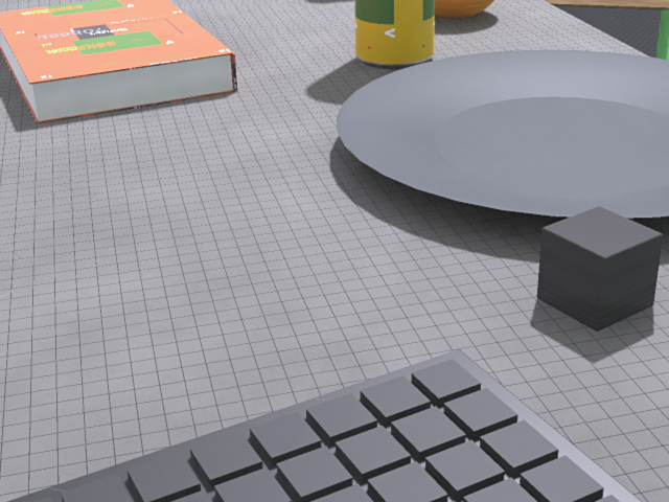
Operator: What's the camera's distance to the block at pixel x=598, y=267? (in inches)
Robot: 14.3 in
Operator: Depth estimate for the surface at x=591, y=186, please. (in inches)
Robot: 18.9 in
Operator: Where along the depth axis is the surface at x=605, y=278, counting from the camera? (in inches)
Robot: 14.3 in
